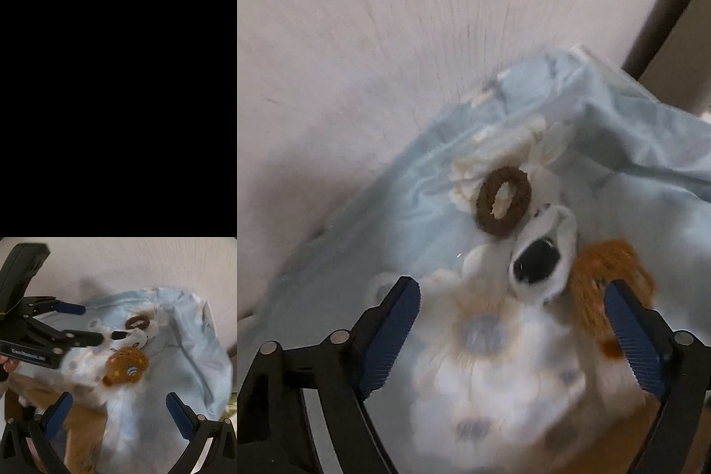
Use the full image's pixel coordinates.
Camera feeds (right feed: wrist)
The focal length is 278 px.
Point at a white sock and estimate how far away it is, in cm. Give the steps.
Position in the image: (543, 255)
Edges: (514, 245), (572, 263)
Apparent size = sqrt((572 - 514)^2 + (263 - 245)^2) = 61 px
True size: about 3.6 cm
Distance = focal length * true size / apparent size = 278 * 3.6 / 61 = 16.4 cm
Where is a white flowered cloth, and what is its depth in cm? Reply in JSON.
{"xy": [504, 365], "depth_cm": 14.1}
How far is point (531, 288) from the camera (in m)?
0.155
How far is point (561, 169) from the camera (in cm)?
18.6
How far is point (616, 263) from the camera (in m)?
0.152
